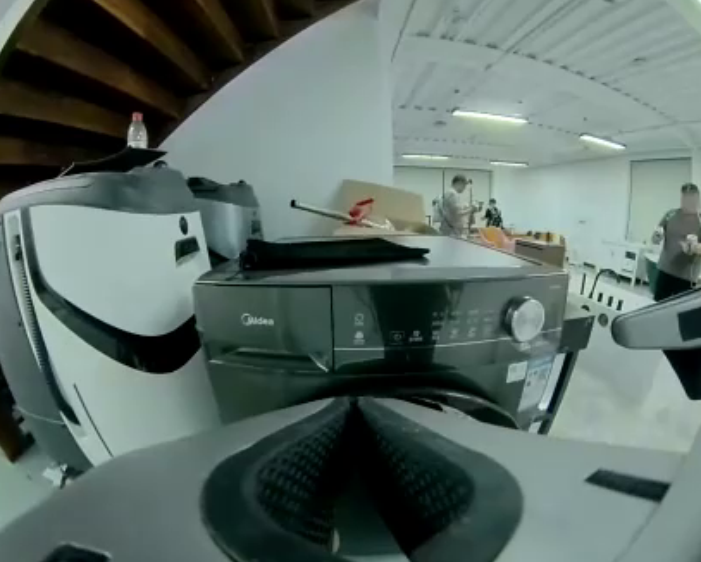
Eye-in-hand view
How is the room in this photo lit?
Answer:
It is lit by bright white ceiling lights.
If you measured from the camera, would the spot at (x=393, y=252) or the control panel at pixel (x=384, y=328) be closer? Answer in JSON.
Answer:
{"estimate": "control panel at pixel (x=384, y=328)"}
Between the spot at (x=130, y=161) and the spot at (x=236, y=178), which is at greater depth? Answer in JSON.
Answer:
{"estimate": "spot at (x=236, y=178)"}
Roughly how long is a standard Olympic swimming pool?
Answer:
A standard Olympic swimming pool is 50 metres long.
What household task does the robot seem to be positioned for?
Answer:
doing laundry
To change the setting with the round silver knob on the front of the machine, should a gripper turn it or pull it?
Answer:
Turn
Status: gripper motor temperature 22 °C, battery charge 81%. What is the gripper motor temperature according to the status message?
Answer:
22 °C
